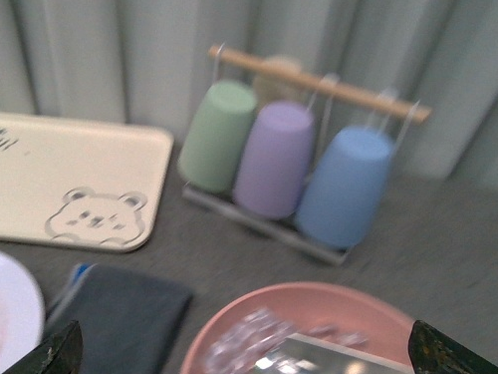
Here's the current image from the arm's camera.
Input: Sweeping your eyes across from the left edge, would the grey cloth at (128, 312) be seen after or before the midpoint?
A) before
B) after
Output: A)
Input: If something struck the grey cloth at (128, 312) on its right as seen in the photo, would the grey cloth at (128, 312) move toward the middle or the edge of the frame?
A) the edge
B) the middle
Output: A)
